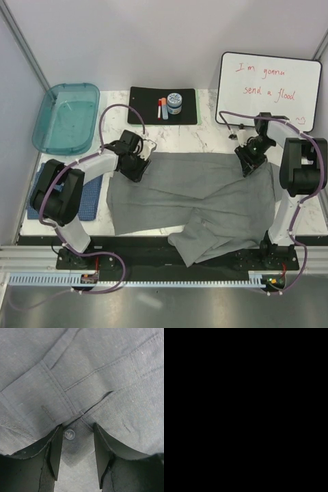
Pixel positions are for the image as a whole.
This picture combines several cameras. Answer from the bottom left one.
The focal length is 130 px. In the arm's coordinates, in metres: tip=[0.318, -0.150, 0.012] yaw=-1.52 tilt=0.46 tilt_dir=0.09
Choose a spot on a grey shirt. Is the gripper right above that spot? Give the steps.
Grey shirt: at (36, 396)
Going straight down, the gripper lands at: (77, 427)
Offset right in the picture ≈ -0.039 m
Offset up in the picture ≈ 0.037 m
Picture right, in the arm's axes = (cos(yaw), sin(yaw)) = (cos(-1.52), sin(-1.52)) = (0.051, -0.999)
Picture up, in the arm's axes = (-sin(yaw), cos(yaw)) = (0.999, 0.051)
Move = offset right × picture right + offset up × picture up = -0.039 × (0.051, -0.999) + 0.037 × (0.999, 0.051) = (0.035, 0.041) m
New position = tip + move = (0.318, -0.150) + (0.035, 0.041) = (0.353, -0.109) m
Distance to move = √(0.035² + 0.041²) = 0.054 m
Lined up (within 0.02 m)? 0.054 ≥ 0.02, so no
